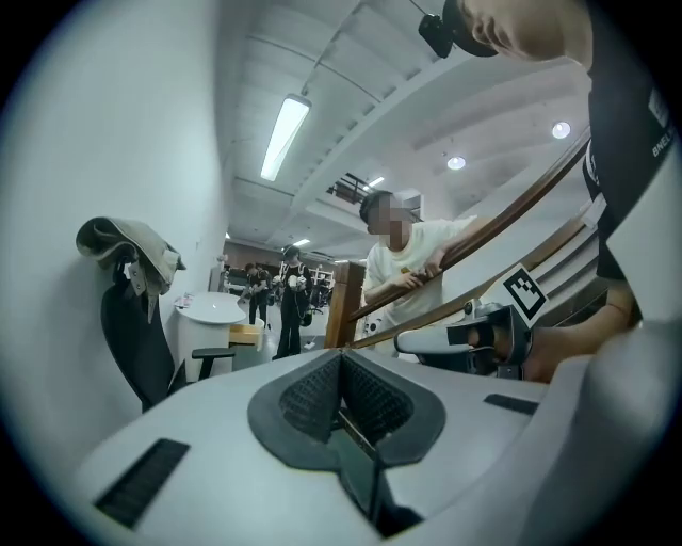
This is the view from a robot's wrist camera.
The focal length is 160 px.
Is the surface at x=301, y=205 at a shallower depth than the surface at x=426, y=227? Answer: No
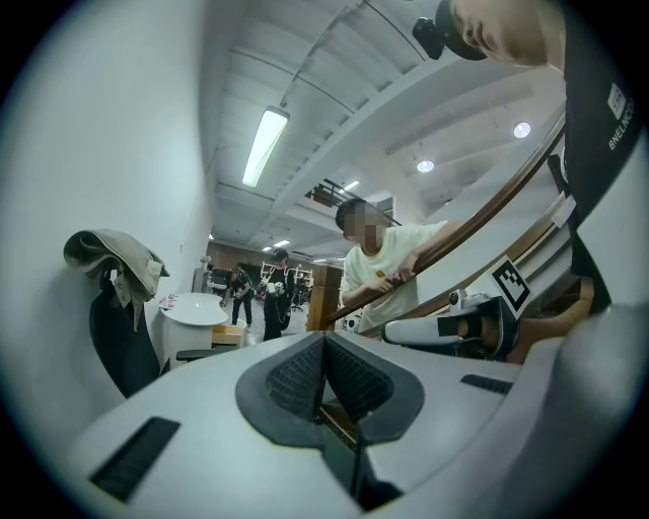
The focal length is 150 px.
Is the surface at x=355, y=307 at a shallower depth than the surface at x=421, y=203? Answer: Yes
